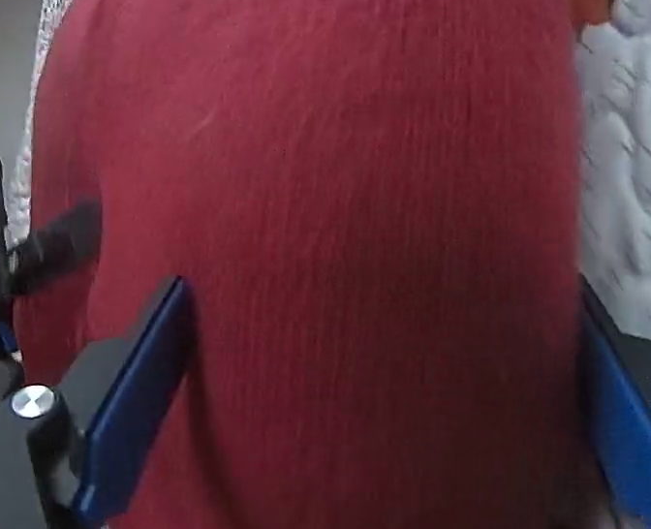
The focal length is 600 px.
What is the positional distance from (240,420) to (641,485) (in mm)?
68

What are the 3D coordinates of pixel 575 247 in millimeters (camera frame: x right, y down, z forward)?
(44, -2, 100)

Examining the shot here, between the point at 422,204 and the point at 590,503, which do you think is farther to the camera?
the point at 590,503

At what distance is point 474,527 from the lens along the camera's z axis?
9.8 centimetres

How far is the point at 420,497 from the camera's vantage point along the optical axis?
96mm

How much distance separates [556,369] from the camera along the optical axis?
98 millimetres

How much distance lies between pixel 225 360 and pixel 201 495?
0.126ft

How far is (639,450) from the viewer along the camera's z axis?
76 millimetres

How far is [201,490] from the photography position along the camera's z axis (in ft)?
0.401

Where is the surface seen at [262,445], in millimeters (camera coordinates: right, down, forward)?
(-12, 33, 104)

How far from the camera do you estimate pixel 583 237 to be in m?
0.110

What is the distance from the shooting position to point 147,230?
127 millimetres

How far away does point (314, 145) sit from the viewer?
0.092 metres

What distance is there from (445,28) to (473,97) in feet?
0.038

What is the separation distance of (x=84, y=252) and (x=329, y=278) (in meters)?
0.127

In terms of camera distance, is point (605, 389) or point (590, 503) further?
point (590, 503)

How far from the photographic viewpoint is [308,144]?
0.092m

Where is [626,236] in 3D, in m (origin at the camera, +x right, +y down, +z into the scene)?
(0.056, -0.003, 0.102)
